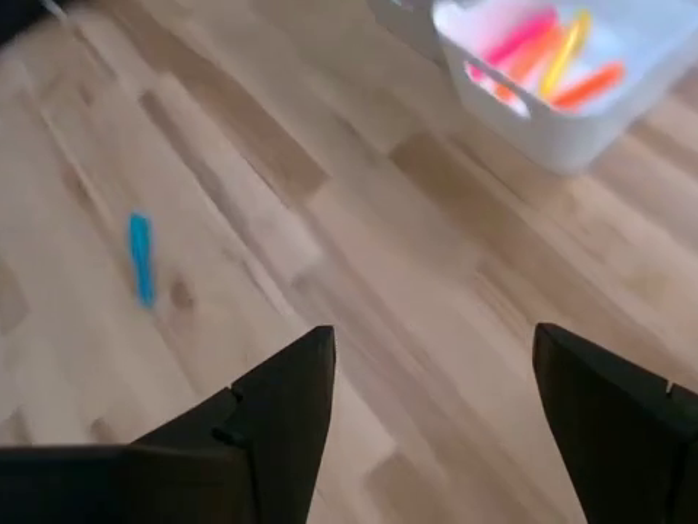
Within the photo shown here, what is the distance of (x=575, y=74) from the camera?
13.54 inches

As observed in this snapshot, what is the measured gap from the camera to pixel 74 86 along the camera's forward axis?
53.3cm

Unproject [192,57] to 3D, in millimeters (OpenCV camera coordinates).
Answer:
(-157, -207, 493)

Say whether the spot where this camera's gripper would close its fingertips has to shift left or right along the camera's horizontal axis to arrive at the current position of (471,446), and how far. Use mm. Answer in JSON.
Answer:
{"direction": "right", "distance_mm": 54}

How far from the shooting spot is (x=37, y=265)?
453 millimetres

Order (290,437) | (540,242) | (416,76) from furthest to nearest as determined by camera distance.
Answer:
(416,76), (540,242), (290,437)

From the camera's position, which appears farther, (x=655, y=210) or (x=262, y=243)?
(x=262, y=243)

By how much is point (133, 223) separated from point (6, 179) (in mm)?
186

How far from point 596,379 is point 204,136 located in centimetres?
43.4

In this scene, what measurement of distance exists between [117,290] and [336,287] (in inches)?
7.70

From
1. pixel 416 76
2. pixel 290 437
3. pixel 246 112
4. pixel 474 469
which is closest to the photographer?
pixel 290 437

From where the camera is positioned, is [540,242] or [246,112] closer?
[540,242]

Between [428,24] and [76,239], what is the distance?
35.9cm

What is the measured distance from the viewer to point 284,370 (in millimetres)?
82

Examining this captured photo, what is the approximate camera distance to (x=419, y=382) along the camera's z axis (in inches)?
12.05

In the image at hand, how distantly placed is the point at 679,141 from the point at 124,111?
49.7 centimetres

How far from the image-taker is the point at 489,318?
0.306m

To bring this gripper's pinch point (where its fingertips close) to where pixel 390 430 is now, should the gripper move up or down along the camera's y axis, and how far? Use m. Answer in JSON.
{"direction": "down", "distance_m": 0.089}

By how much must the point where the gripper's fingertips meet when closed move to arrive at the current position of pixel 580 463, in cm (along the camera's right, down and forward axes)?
(2.1, 1.8, -2.6)

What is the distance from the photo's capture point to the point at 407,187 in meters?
0.362

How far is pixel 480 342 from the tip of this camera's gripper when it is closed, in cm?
20.8

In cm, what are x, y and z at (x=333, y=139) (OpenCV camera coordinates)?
(-1.2, -10.3, 40.0)

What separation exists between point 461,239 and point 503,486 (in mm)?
162

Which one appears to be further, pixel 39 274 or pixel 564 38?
pixel 39 274

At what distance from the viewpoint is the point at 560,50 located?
349mm

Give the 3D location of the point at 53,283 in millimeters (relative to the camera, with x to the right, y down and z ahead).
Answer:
(-259, 19, 439)

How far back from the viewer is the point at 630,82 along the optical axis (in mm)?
248
